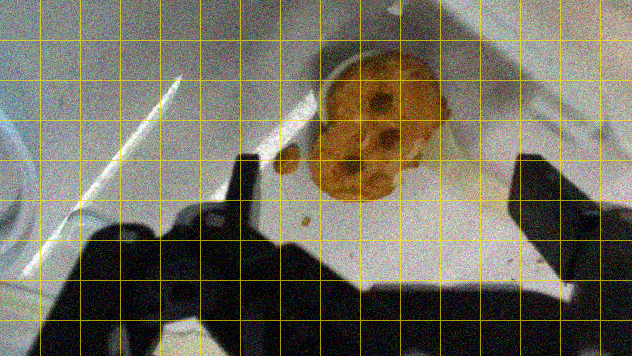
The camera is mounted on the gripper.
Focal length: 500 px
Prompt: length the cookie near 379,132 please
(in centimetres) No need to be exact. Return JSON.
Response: {"estimate_cm": 6}

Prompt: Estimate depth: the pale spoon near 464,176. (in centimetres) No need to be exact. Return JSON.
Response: {"estimate_cm": 19}

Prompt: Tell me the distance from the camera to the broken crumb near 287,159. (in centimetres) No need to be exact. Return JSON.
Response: {"estimate_cm": 19}

